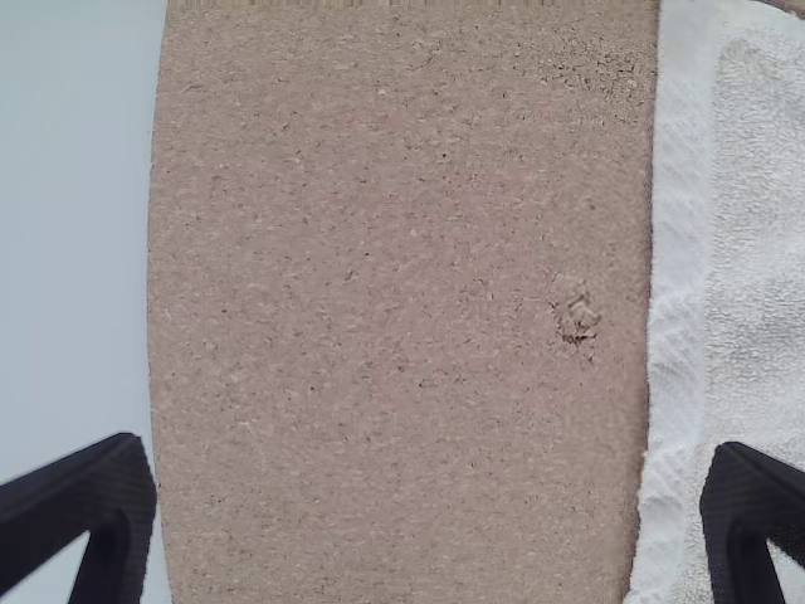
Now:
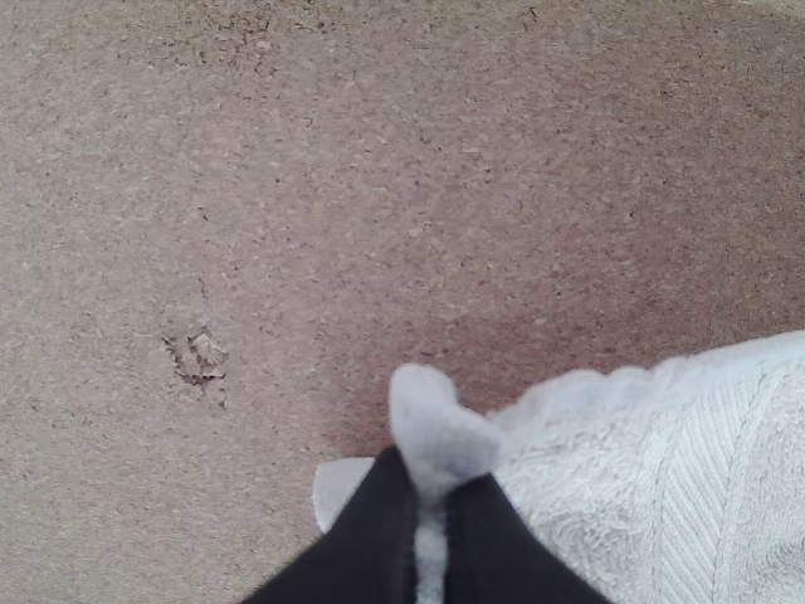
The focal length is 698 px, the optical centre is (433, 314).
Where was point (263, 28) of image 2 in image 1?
[630, 70]
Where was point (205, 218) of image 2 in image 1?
[592, 207]
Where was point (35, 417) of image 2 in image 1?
[400, 377]
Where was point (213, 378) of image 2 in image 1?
[585, 337]
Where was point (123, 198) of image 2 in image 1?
[522, 184]
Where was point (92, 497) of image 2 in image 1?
[447, 453]
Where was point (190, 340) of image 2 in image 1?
[569, 305]
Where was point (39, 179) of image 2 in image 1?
[435, 158]
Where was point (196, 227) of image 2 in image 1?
[585, 213]
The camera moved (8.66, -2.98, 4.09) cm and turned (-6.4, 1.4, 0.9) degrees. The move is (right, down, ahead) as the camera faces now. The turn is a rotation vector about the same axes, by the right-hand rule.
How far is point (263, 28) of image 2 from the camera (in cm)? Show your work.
Match in image 1: (630, 70)
Lens distortion: too large to triangulate
Depth ≈ 13.2 cm
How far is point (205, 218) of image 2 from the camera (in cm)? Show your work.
Match in image 1: (592, 207)
Lens distortion: too large to triangulate
Depth ≈ 13.9 cm
